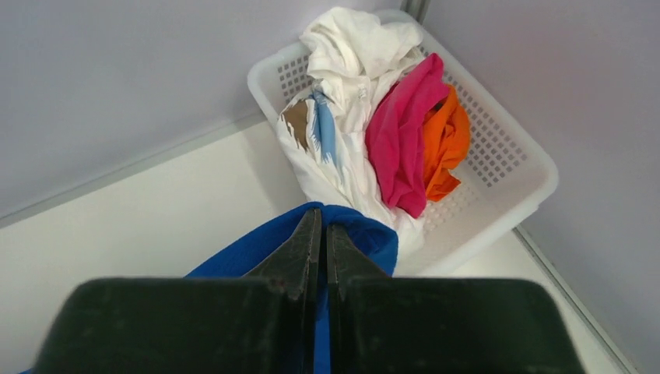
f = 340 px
the basket located at (506, 168) z distance from camera	44.2 centimeters
range to point (506, 129)	43.2 centimeters
point (506, 129)–the basket located at (506, 168) distance	5.1 centimeters
Distance (point (46, 104), point (348, 134))	33.2 centimeters
estimated 3D distance, point (640, 189) to point (300, 144)	36.4 centimeters
est. distance point (86, 139) to point (578, 291)	68.4 centimeters
